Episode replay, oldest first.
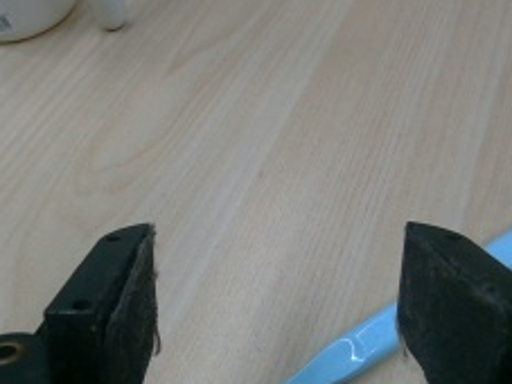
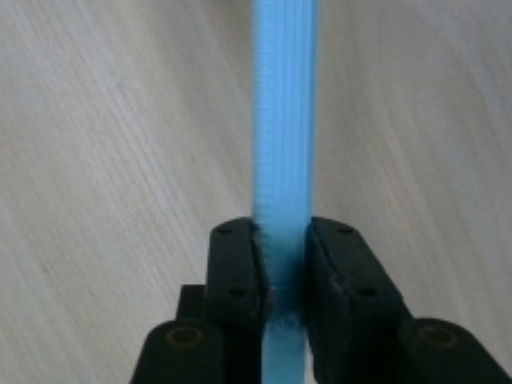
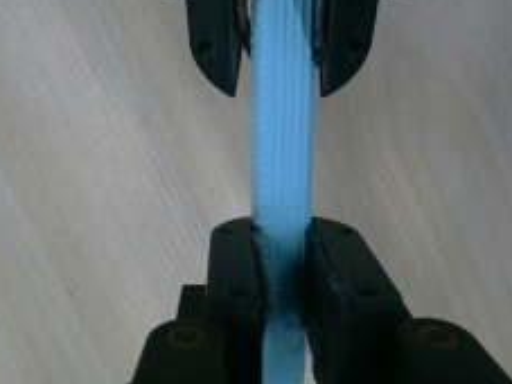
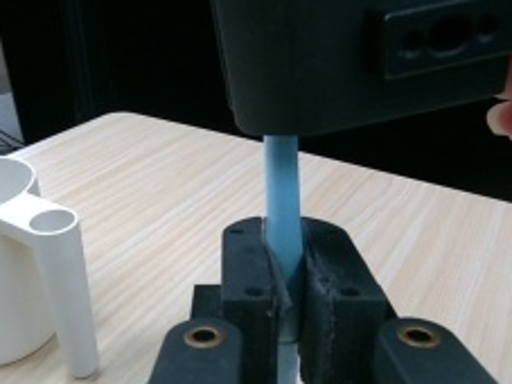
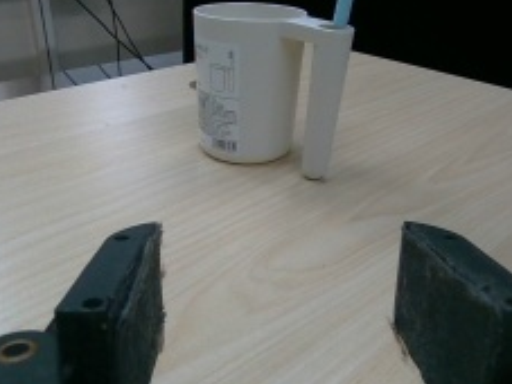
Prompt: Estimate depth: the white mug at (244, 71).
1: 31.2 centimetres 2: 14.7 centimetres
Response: 1

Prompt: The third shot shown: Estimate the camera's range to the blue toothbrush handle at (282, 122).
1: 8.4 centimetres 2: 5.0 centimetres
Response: 1

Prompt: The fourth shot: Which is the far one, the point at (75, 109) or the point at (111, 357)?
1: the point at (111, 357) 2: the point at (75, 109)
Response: 2

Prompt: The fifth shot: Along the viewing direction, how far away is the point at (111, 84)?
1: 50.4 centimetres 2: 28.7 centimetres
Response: 1

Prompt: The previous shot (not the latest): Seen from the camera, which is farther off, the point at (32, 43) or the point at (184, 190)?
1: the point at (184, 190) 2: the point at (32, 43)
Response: 2

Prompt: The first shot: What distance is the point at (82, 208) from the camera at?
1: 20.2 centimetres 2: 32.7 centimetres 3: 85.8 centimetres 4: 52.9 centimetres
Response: 1

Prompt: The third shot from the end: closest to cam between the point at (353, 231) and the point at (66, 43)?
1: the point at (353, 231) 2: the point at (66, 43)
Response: 1

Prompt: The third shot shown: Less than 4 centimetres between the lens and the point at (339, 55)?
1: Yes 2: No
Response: 2

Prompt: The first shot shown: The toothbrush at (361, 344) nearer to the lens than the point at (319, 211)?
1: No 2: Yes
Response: 2

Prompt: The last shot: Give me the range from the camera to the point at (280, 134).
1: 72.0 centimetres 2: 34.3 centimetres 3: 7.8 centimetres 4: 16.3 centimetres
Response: 2

